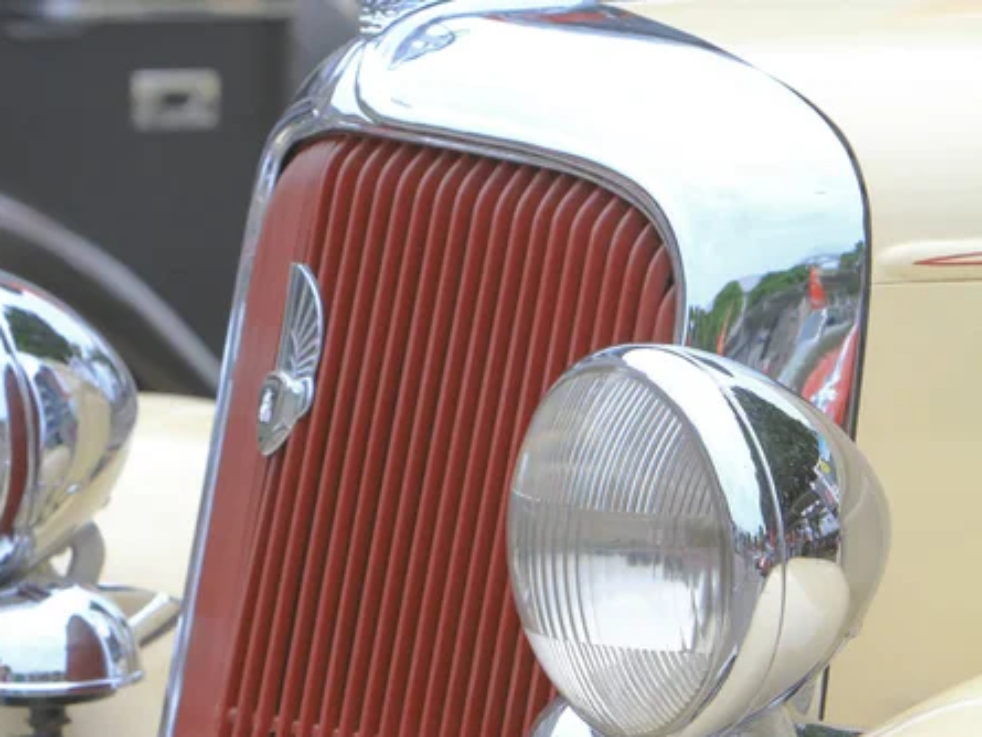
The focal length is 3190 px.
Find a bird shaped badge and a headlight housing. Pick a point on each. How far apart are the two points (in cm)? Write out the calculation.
Bird shaped badge: at (292, 362), depth ≈ 229.4 cm
Headlight housing: at (687, 541), depth ≈ 178.3 cm
Gap across the image ≈ 25.2 cm
Depth gap = 229.4 − 178.3 = 51.1 cm
Total distance = √(gap across the image² + depth gap²) = √(25.2² + 51.1²) = 57.0 cm
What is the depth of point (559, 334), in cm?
211.4
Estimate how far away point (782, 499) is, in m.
1.77
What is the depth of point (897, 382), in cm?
208.3
